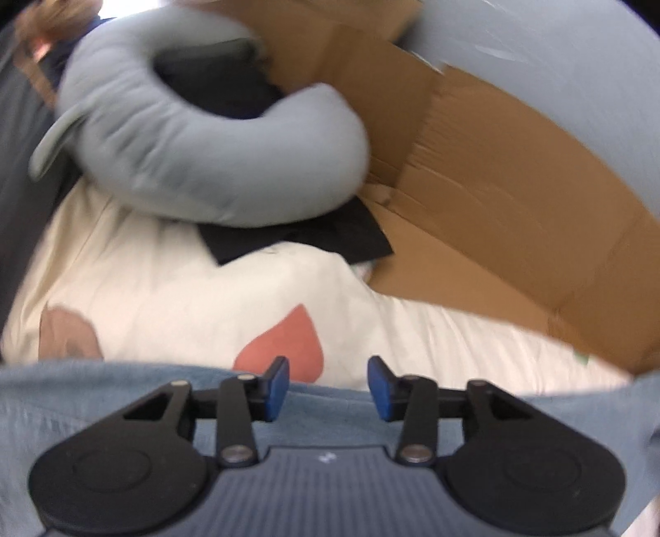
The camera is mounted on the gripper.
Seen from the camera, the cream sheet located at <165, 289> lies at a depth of 18.6 cm.
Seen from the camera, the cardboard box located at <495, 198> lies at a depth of 34.8 cm.
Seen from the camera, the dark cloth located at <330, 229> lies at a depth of 28.7 cm.
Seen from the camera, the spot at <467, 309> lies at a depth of 34.8 cm.
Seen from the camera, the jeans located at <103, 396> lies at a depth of 14.9 cm.
